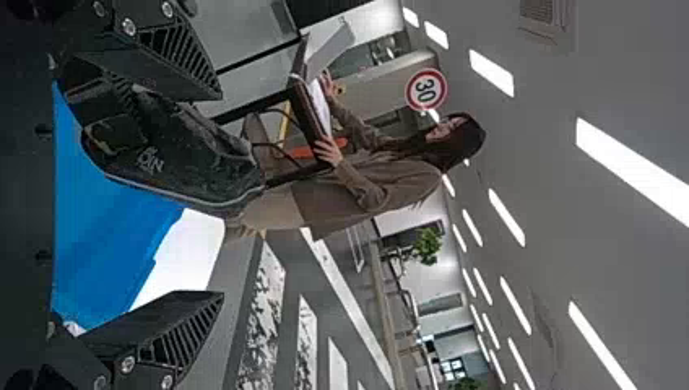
Input: What's the range from the camera to the spot at column 671, row 259 in feet? No need to be exact. Just the number.
Output: 8
Input: What's the range from the camera to the spot at column 665, row 272 in feet? No need to be exact. Just the number.
Output: 8
Input: What's the range from the camera to the spot at column 623, row 88 in feet? No need to be exact. Just the number.
Output: 8
Input: What's the range from the camera to the spot at column 394, row 39 in feet? No need to be exact. Just the number.
Output: 23
Input: What's the range from the camera to the spot at column 509, row 21 in feet? No need to be exact. Just the number.
Output: 12
Input: What's the range from the camera to the spot at column 525, row 33 in feet? No need to be exact. Just the number.
Output: 11
Input: dist the spot at column 394, row 39 to the spot at column 418, row 88 in feet? No need to be exact. Just the number.
Output: 11
